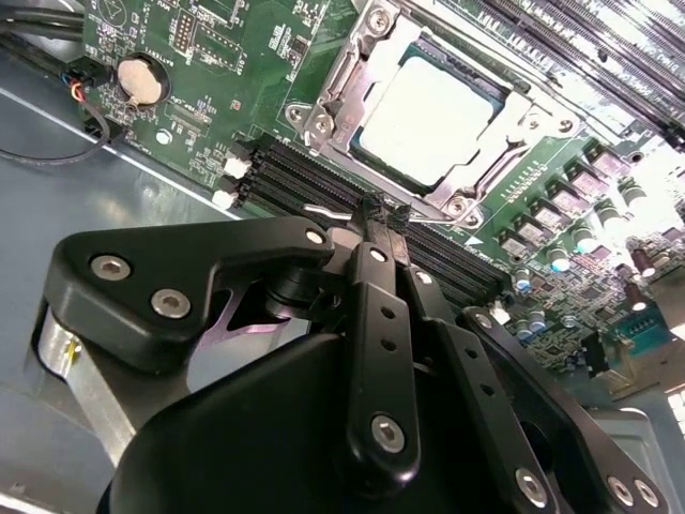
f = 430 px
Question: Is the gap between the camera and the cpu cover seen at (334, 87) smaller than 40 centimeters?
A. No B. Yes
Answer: B

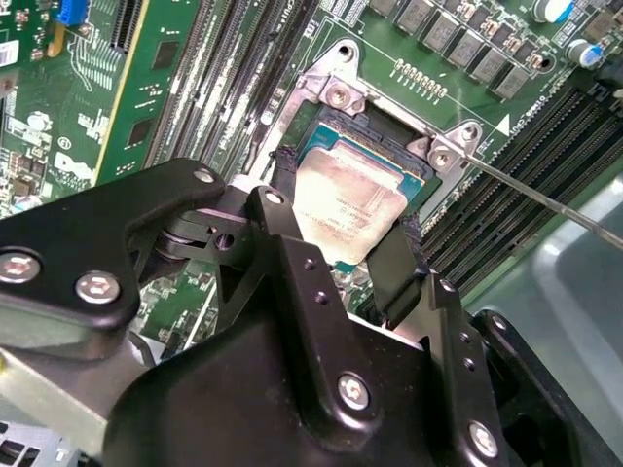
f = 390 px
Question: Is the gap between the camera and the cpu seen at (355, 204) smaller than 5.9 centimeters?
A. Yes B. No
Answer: B

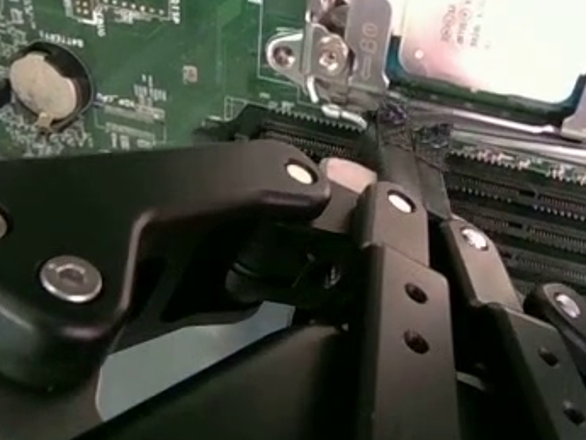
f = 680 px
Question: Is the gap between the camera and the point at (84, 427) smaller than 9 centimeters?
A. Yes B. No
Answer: A

